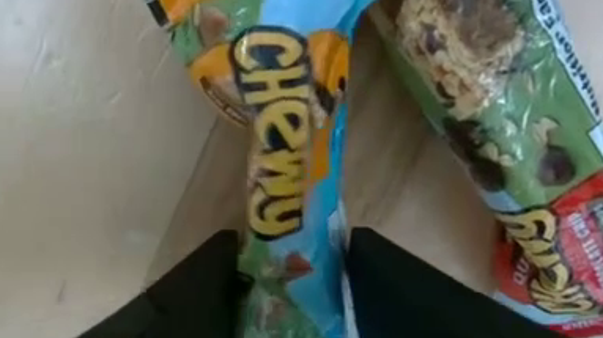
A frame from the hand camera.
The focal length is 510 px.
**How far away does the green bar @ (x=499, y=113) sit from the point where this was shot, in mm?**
98 mm

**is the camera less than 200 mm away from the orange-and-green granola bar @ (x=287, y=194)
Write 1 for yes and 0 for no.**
1

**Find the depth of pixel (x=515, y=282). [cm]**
11.6 cm

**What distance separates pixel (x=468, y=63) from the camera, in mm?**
95 mm

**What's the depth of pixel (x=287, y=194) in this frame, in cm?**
9.0 cm

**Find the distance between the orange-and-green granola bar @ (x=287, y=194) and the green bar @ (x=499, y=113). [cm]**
4.3 cm

